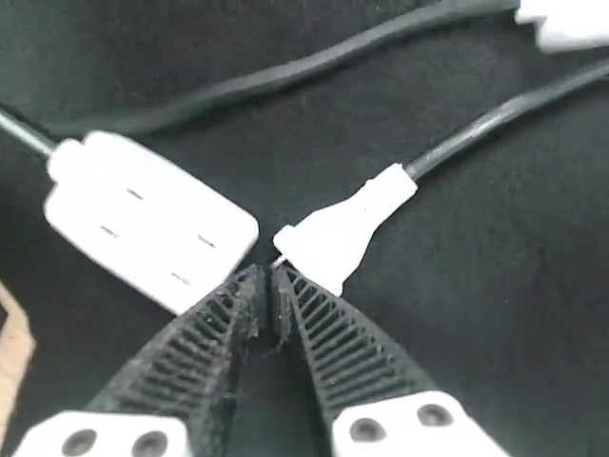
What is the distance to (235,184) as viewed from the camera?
0.128 meters

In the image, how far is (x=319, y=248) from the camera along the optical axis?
128 millimetres

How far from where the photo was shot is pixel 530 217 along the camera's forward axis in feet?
0.423

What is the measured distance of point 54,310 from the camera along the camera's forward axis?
0.132m

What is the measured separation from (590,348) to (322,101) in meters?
0.110

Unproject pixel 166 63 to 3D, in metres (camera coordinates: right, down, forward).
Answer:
(-0.038, -0.046, 0.125)

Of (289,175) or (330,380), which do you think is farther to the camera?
(289,175)

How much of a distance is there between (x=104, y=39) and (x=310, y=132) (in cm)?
6.5

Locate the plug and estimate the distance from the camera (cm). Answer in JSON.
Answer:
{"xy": [338, 233], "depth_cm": 12.8}

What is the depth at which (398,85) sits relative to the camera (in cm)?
12.4

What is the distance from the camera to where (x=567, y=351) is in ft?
0.433

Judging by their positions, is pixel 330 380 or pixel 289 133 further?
pixel 289 133

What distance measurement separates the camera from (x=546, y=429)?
0.439 feet

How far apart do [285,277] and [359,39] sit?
7.1cm

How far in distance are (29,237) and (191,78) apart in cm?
6.9

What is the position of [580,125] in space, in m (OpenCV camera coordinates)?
(0.081, -0.028, 0.125)

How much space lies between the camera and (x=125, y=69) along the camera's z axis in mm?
125

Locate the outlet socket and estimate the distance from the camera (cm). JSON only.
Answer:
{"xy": [153, 219], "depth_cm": 12.7}

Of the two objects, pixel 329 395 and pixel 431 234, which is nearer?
pixel 329 395

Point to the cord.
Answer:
[495, 118]
